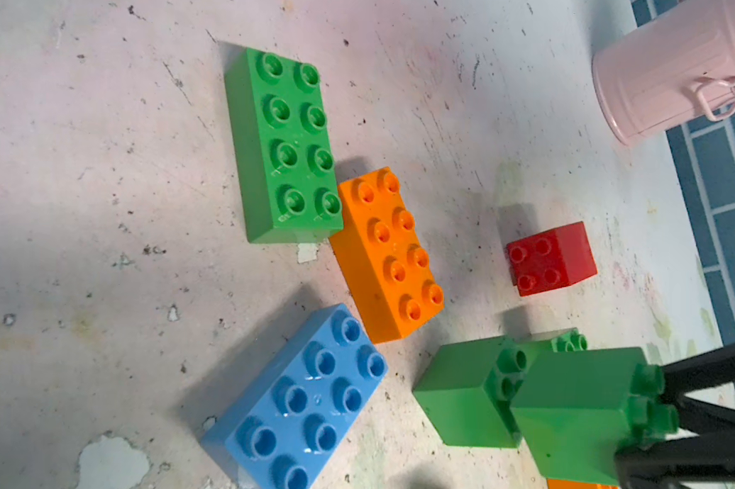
From end to end, how long is the red square brick at pixel (550,259) (millimeters)? A rough figure will do.
That's around 47 mm.
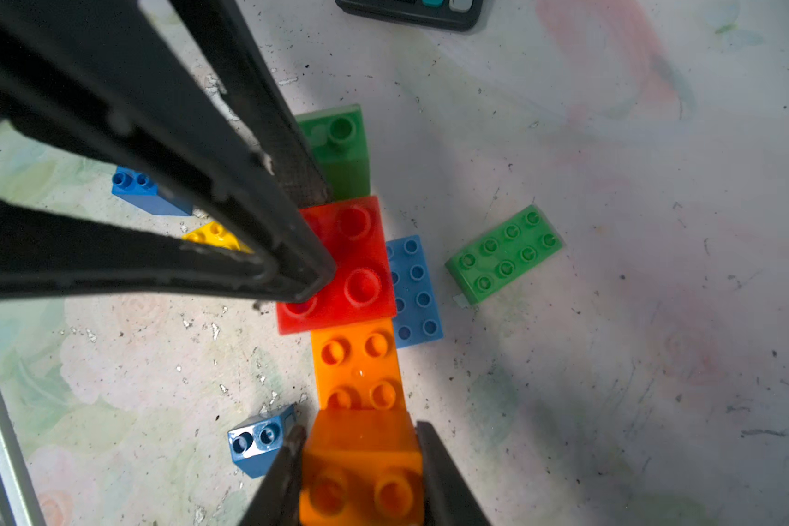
From end to end, how long is the green oblong brick at pixel (505,252) (millimeters)? A rough figure will do.
That's around 70 mm.
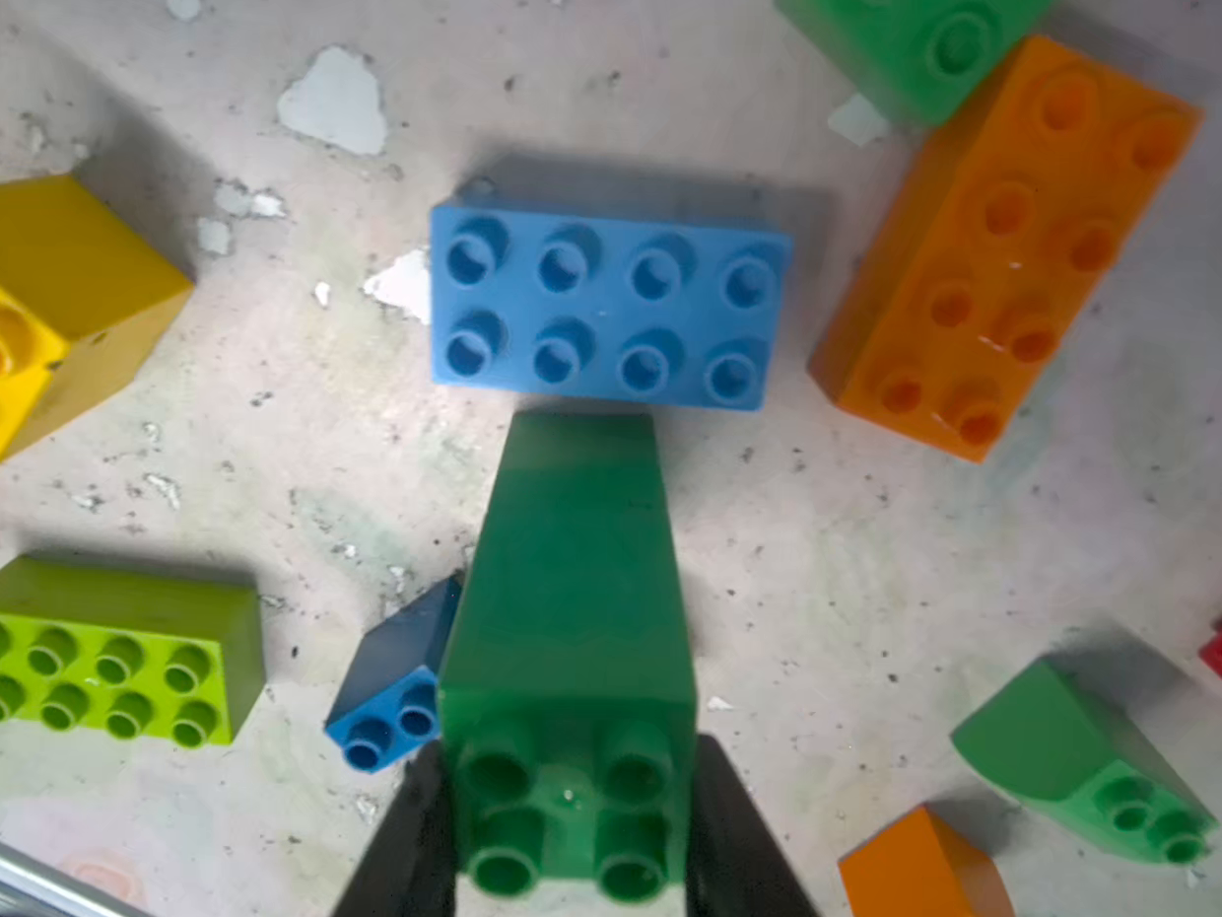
From end to end, how long is the blue oblong brick at pixel (607,316) (millimeters)? A rough figure will do.
That's around 64 mm.
